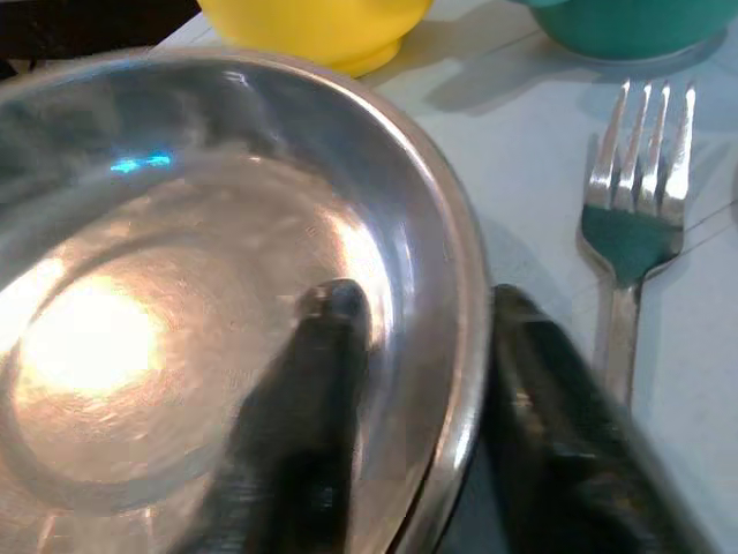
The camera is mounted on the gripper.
* **the metal fork located at [630, 227] / point [173, 87] distance:** 5.3 inches
* **the metal fork located at [630, 227] distance to camera:** 4.6 inches
* **point [317, 307] range from camera:** 3.4 inches
* **point [173, 87] camera distance:** 5.6 inches
* **point [103, 374] observed depth:** 4.9 inches
* **point [542, 163] z-depth:** 5.7 inches
* **closest between point [269, 139] and point [132, 521]:** Point [132, 521]
